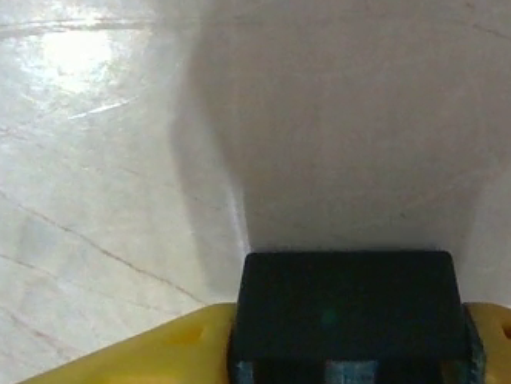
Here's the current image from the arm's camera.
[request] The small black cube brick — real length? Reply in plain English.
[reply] 1.2 inches.
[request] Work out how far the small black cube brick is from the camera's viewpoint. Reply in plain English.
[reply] Close to 3.3 inches.
